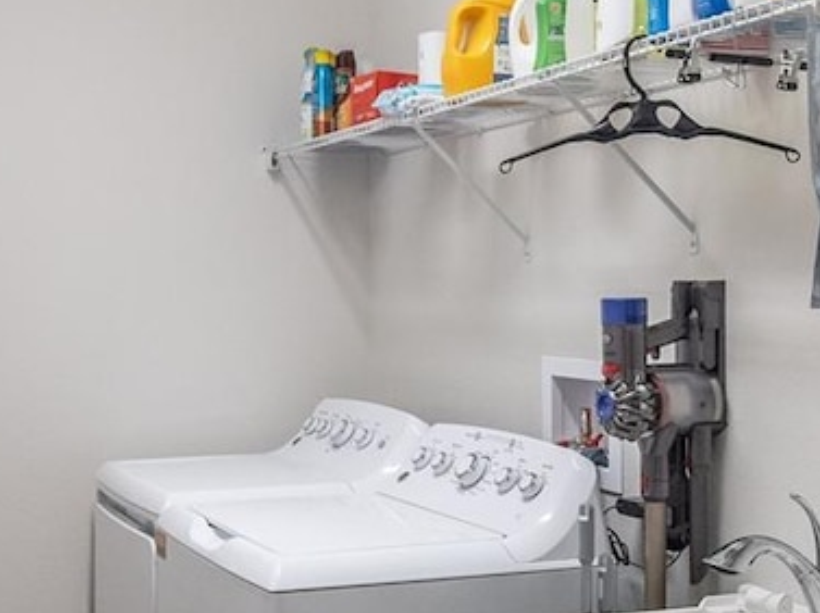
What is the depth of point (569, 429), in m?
2.58
